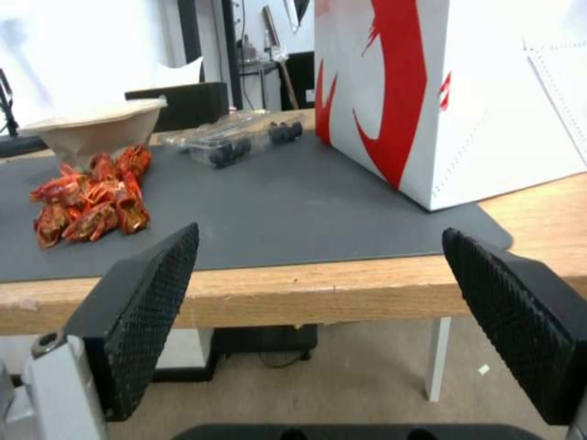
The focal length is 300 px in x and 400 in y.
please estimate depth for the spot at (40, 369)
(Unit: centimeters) 6.3 centimeters.
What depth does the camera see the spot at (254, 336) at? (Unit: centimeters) 123.7 centimeters.
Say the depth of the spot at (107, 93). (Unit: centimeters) 82.9 centimeters.
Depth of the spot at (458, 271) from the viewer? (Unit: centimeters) 11.2 centimeters.
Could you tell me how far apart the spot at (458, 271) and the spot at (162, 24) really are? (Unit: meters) 1.048 meters.
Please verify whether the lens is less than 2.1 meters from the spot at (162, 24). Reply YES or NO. YES.
